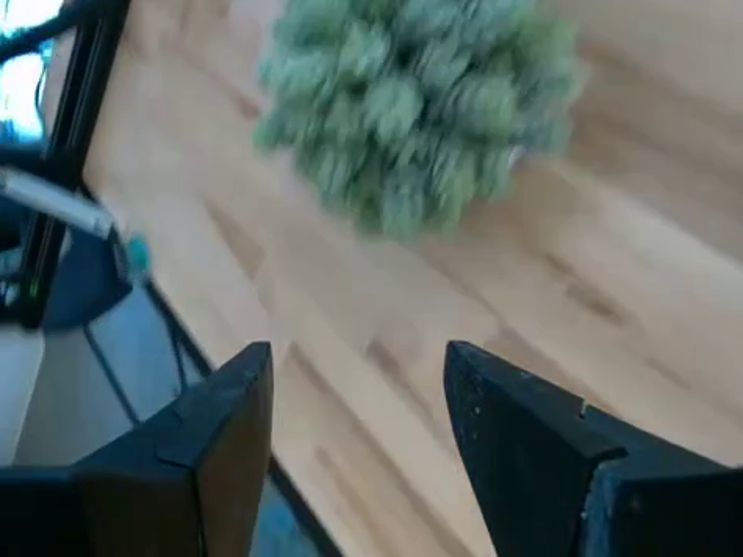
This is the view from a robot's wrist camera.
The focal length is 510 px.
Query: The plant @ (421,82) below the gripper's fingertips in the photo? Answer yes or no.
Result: no
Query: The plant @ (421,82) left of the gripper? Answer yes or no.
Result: no
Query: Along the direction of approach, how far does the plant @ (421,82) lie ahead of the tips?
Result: approx. 11.7 cm
